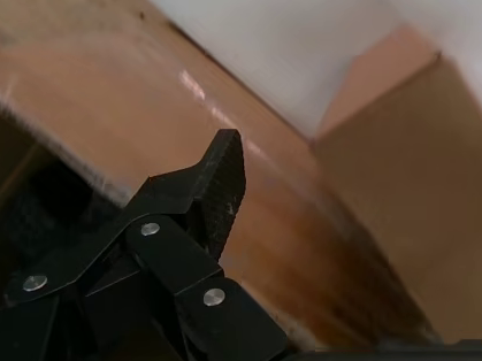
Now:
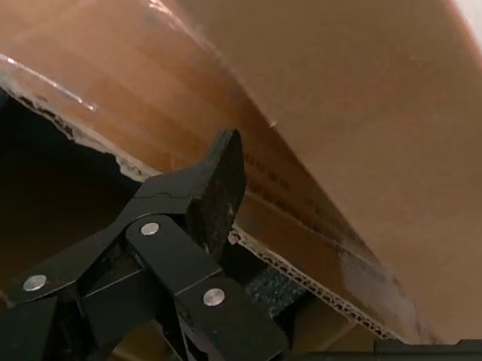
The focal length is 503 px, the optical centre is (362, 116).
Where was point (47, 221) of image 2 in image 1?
[134, 352]
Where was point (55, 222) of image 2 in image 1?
[141, 353]
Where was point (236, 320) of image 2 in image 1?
on the gripper
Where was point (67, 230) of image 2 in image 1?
out of view
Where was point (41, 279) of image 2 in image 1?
on the gripper
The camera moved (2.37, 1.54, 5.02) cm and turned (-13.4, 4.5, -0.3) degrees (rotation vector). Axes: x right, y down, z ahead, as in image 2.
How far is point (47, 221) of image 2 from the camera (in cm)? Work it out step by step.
Same point in image 1: (134, 352)
Lens distortion: small
Corrected for the turn = (134, 352) rotated by (13.4, -4.5, 0.3) degrees = (104, 225)
Shift in x = 104 - 47 = 57 px
Pixels from centre = 104 - 362 = -258 px
Depth = (focal length * move right - pixels from centre * move ahead) / shift = (503 * 2.37 - (-258) * 5.02) / 57 = (1192.11 - (-1295.16)) / 57 = 2487.27 / 57 = 43.6 cm
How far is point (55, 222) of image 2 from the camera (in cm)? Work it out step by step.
Same point in image 1: (141, 353)
Lens distortion: small
Corrected for the turn = (141, 353) rotated by (13.4, -4.5, 0.3) degrees = (111, 226)
Shift in x = 111 - 55 = 56 px
Pixels from centre = 111 - 362 = -251 px
Depth = (focal length * move right - pixels from centre * move ahead) / shift = (503 * 2.37 - (-251) * 5.02) / 56 = (1192.11 - (-1260.02)) / 56 = 2452.13 / 56 = 43.8 cm
